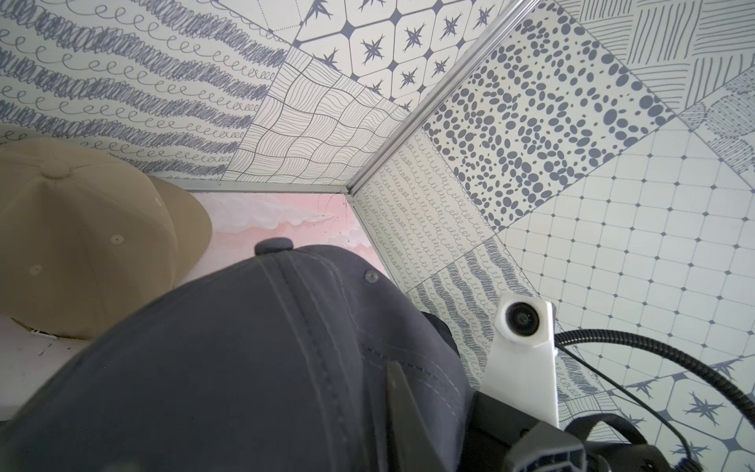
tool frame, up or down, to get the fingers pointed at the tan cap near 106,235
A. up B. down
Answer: B. down
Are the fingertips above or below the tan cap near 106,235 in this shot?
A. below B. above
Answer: A. below
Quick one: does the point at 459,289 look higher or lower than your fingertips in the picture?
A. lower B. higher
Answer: B. higher
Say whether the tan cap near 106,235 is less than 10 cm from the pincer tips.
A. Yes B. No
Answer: B. No
